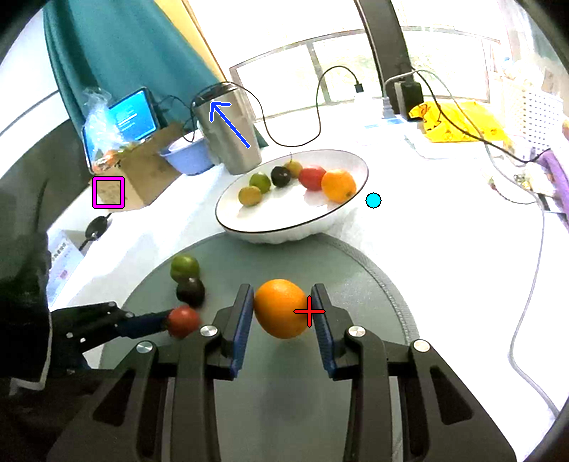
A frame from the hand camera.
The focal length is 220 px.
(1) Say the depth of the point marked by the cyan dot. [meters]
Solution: about 0.214 meters
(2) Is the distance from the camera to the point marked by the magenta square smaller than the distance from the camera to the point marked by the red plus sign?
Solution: no
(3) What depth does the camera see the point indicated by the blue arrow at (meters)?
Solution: about 0.296 meters
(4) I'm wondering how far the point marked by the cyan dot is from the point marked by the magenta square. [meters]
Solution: about 0.620 meters
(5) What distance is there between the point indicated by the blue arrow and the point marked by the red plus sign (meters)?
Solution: about 0.333 meters
